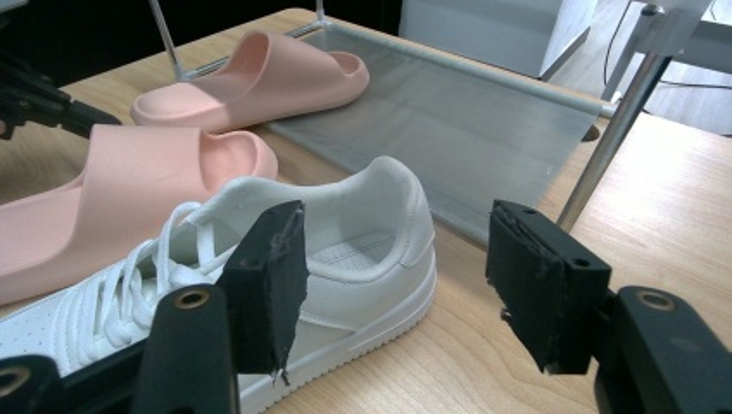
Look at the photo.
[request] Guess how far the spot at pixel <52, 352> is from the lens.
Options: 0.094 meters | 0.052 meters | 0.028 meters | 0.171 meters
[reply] 0.171 meters
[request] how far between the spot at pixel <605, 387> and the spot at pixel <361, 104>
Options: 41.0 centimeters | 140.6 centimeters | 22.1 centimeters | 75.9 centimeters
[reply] 41.0 centimeters
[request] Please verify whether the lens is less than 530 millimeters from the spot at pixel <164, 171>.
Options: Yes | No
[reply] Yes
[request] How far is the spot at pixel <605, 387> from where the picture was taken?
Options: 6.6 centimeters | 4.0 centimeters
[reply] 6.6 centimeters
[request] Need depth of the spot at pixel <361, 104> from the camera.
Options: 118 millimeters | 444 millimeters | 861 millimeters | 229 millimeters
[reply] 444 millimeters
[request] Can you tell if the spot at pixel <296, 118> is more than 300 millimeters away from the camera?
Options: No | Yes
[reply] Yes
